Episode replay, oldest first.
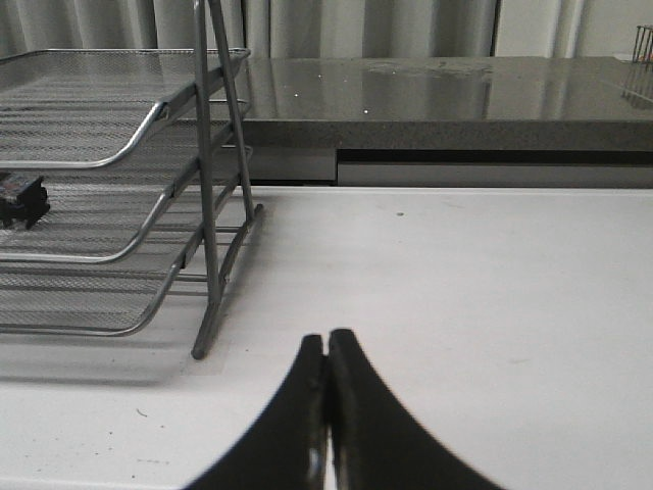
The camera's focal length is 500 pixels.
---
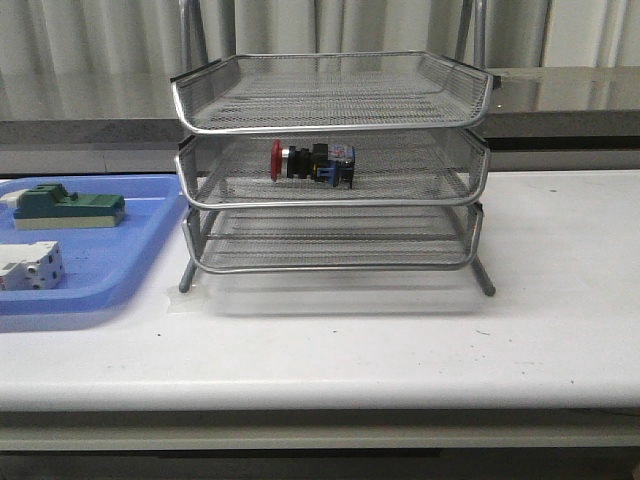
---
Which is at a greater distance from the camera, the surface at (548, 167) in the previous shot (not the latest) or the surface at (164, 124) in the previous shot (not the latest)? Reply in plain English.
Comparing the surface at (164, 124) in the previous shot (not the latest) and the surface at (548, 167) in the previous shot (not the latest), the more distant object is the surface at (548, 167) in the previous shot (not the latest).

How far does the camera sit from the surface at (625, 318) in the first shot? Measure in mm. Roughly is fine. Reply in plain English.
The camera depth at the surface at (625, 318) in the first shot is 432mm.

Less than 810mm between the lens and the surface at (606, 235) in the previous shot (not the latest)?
Yes.

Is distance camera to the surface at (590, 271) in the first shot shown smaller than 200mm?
No.

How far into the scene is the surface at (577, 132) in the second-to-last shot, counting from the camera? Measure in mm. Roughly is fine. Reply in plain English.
From where the picture was taken, the surface at (577, 132) in the second-to-last shot is about 644mm away.

